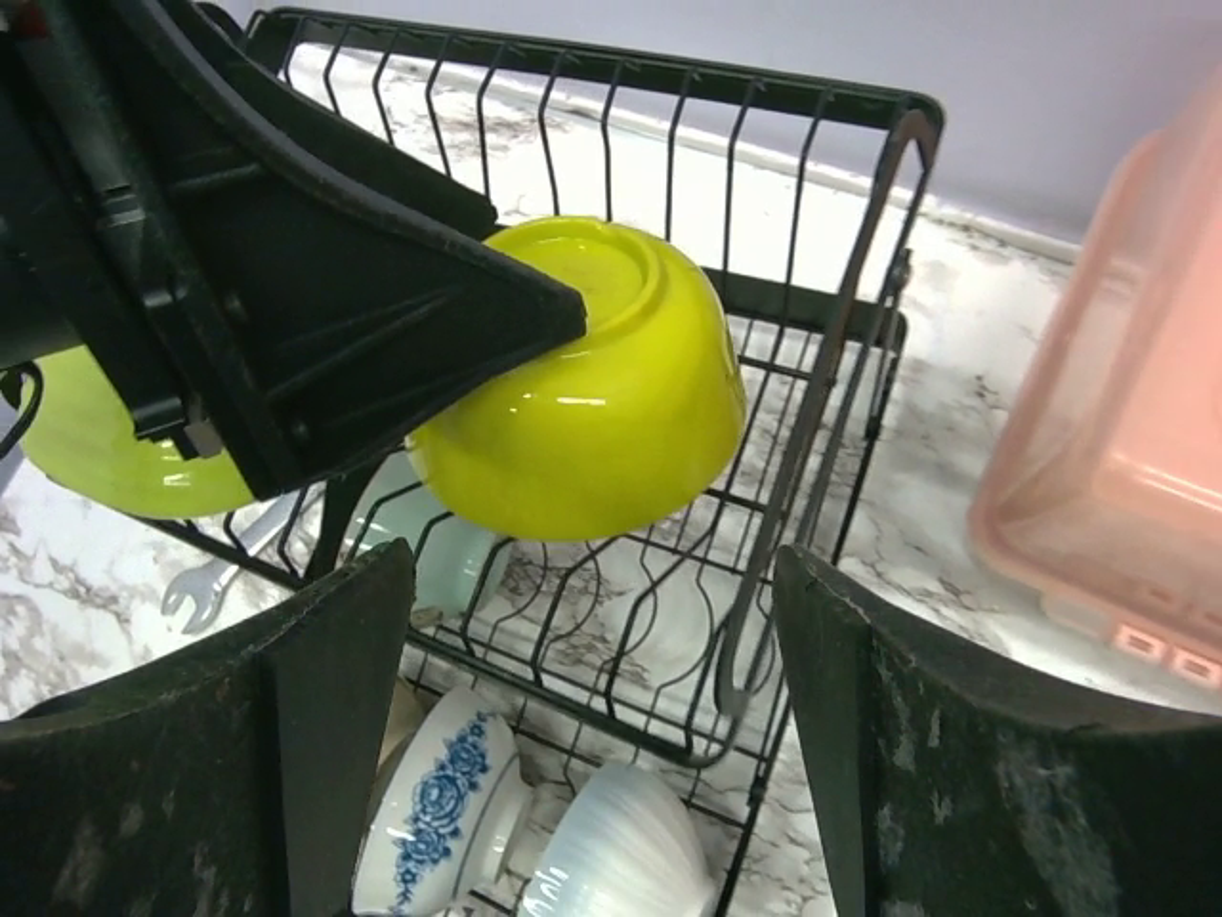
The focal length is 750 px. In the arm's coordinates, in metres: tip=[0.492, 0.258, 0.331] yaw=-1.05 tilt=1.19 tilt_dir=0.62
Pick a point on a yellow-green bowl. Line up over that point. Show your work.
Yellow-green bowl: pixel (592, 411)
Going straight down, the gripper lands at: (738, 651)
Gap right in the image ≈ -0.009 m
Gap up in the image ≈ 0.045 m
Image right, in the arm's axes = (cos(yaw), sin(yaw)) = (cos(-1.05), sin(-1.05)) = (0.498, -0.867)
Image up, in the arm's axes = (-sin(yaw), cos(yaw)) = (0.867, 0.498)
Move = gap right × image right + gap up × image up = -0.009 × (0.498, -0.867) + 0.045 × (0.867, 0.498) = (0.035, 0.030) m
Target = tip + move = (0.492, 0.258) + (0.035, 0.030) = (0.527, 0.288) m
Length of the move = √(0.035² + 0.030²) = 0.046 m
Lined up already (within 0.02 m)? 0.046 ≥ 0.02, so no
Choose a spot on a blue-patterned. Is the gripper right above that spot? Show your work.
Blue-patterned: pixel (430, 822)
Going straight down, the gripper lands at: (738, 651)
Gap right in the image ≈ -0.133 m
Gap up in the image ≈ -0.078 m
Image right, in the arm's axes = (cos(yaw), sin(yaw)) = (cos(-1.05), sin(-1.05)) = (0.498, -0.867)
Image up, in the arm's axes = (-sin(yaw), cos(yaw)) = (0.867, 0.498)
Move = gap right × image right + gap up × image up = -0.133 × (0.498, -0.867) + (-0.078) × (0.867, 0.498) = (-0.134, 0.076) m
Target = tip + move = (0.492, 0.258) + (-0.134, 0.076) = (0.358, 0.334) m
Length of the move = √((-0.134)² + 0.076²) = 0.154 m
Lined up (within 0.02 m)? 0.154 ≥ 0.02, so no
